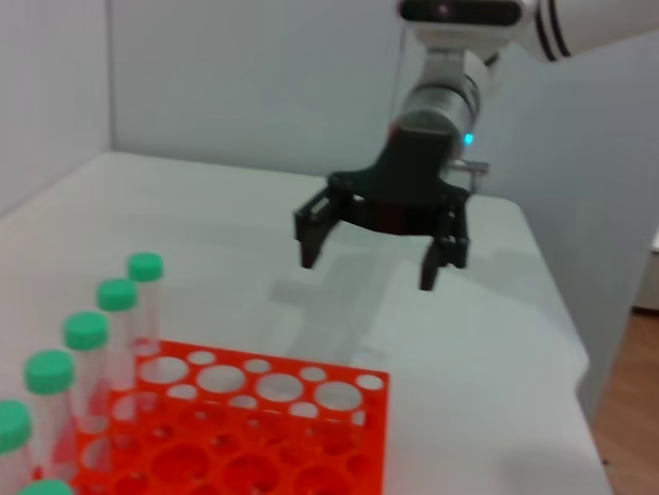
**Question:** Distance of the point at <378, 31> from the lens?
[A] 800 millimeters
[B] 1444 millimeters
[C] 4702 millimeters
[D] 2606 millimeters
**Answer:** [A] 800 millimeters

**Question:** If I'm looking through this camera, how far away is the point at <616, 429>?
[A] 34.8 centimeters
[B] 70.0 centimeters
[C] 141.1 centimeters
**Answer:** [C] 141.1 centimeters

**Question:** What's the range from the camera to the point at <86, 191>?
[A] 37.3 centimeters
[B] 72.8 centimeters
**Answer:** [B] 72.8 centimeters

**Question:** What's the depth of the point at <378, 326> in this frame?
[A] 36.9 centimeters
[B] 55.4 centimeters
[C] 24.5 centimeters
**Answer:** [B] 55.4 centimeters

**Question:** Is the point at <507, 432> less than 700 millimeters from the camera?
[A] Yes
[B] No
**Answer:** [A] Yes

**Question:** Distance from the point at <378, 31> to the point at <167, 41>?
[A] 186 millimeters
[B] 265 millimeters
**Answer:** [B] 265 millimeters

